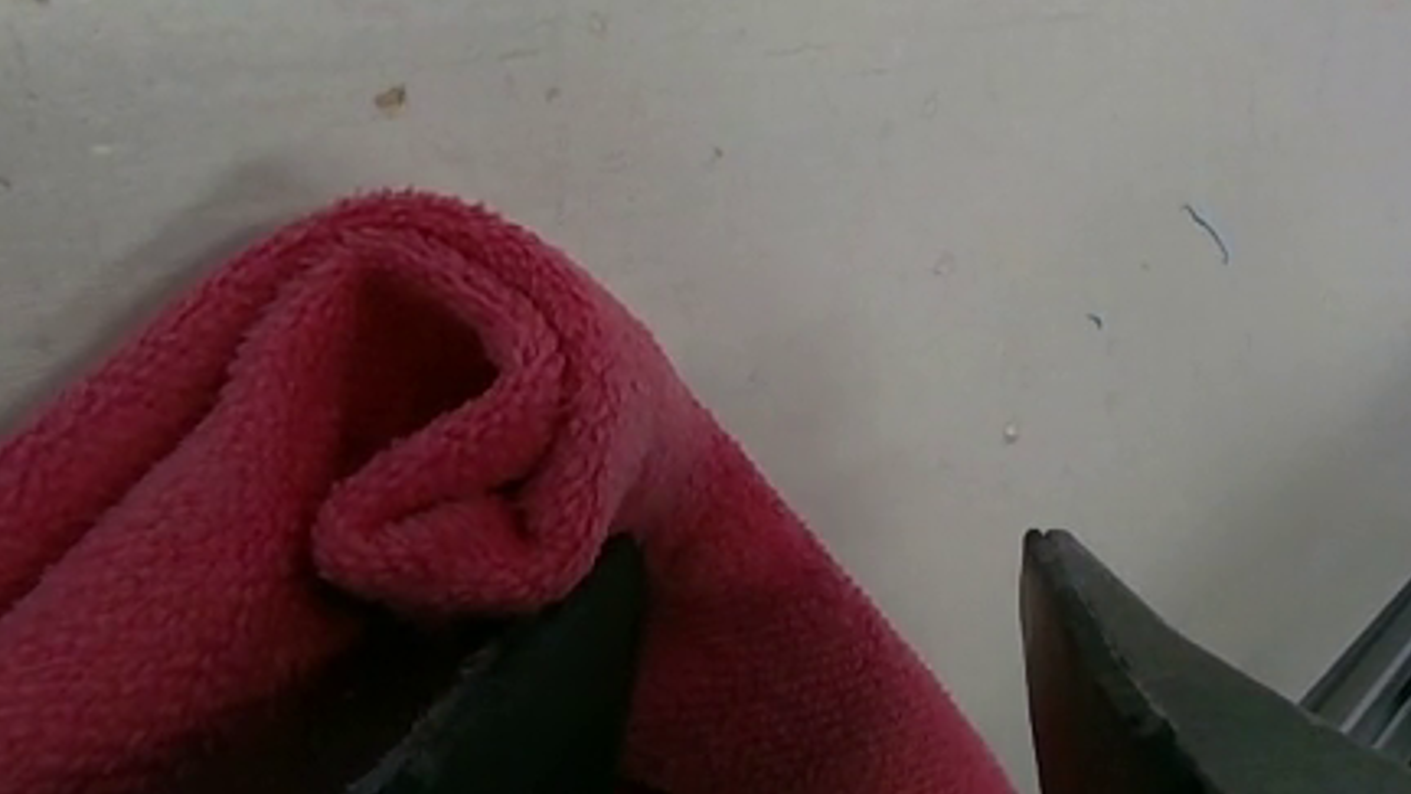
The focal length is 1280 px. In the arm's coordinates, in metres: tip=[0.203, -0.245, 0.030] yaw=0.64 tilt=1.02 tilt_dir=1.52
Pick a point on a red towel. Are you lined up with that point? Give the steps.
Red towel: at (400, 403)
Spot straight below the gripper: (796, 541)
Error right in the image ≈ -0.047 m
Error up in the image ≈ 0.022 m
Image right, in the arm's axes = (cos(yaw), sin(yaw)) = (cos(0.64), sin(0.64)) = (0.802, 0.597)
Image up, in the arm's axes = (-sin(yaw), cos(yaw)) = (-0.597, 0.802)
Move = error right · image right + error up · image up = -0.047 · (0.802, 0.597) + 0.022 · (-0.597, 0.802) = (-0.051, -0.010) m
New position = tip + move = (0.203, -0.245) + (-0.051, -0.010) = (0.152, -0.255) m
Length of the move = √((-0.051)² + (-0.010)²) = 0.052 m
Lined up (within 0.02 m)? 0.052 ≥ 0.02, so no
